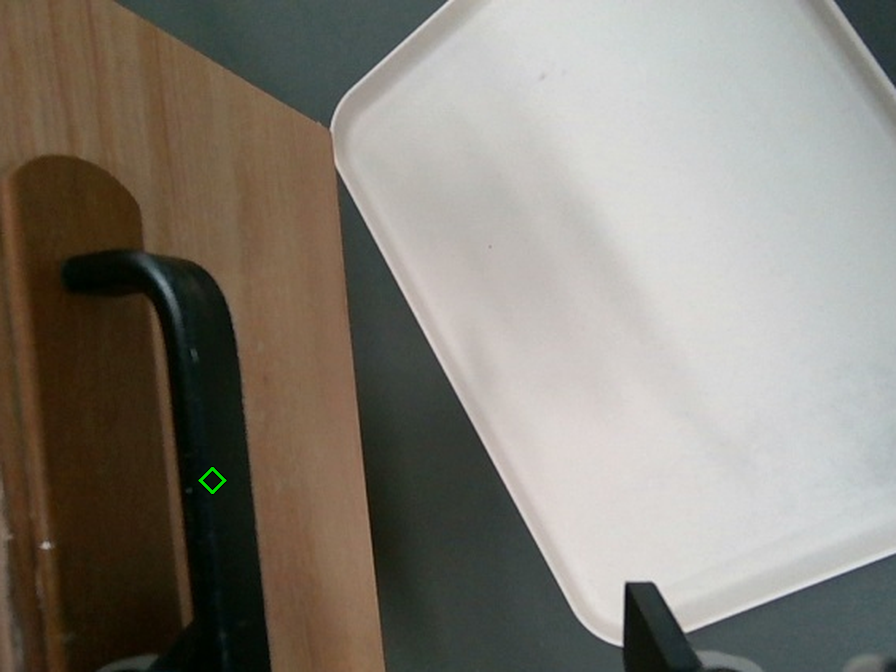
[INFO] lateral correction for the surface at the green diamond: Left
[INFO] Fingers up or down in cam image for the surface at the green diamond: Up
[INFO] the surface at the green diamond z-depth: 5 in
